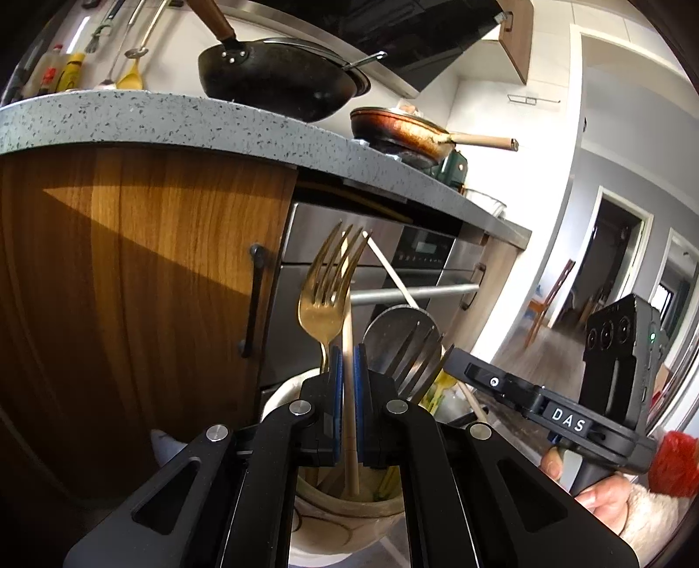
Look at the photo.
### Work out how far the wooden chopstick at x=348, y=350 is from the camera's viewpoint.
0.119 m

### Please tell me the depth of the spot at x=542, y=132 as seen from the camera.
0.788 m

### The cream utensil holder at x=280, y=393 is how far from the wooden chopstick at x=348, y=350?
0.038 m

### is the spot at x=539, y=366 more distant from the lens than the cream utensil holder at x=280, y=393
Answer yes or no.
yes

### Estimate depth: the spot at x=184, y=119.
0.150 m

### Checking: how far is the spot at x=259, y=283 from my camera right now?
0.283 m

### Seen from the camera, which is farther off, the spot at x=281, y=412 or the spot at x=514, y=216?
the spot at x=514, y=216

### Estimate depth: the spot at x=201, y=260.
0.245 m

